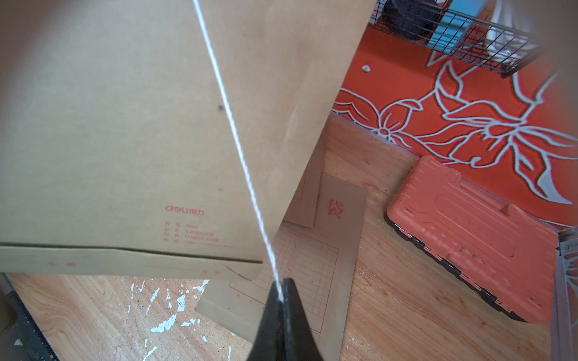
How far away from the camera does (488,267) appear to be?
346 mm

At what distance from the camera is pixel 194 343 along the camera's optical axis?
0.316m

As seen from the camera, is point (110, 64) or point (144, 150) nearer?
point (110, 64)

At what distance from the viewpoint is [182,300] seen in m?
0.345

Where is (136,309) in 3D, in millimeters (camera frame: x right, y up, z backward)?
(-242, -206, -335)

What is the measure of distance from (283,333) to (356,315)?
0.353 meters

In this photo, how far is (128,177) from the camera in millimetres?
125

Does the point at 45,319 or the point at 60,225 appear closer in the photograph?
the point at 60,225

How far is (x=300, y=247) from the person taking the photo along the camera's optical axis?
0.399 meters

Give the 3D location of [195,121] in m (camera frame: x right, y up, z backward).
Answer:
(-0.050, 0.029, -0.116)

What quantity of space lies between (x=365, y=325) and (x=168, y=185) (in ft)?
1.236

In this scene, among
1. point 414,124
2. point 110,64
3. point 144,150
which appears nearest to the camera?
point 110,64

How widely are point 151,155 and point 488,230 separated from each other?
0.545 metres

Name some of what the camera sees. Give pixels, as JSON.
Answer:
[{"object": "white string", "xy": [247, 174]}]

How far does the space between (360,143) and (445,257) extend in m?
0.299

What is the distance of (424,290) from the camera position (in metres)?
0.374

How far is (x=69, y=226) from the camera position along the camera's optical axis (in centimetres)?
13.6

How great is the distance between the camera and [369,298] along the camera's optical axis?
1.189 ft
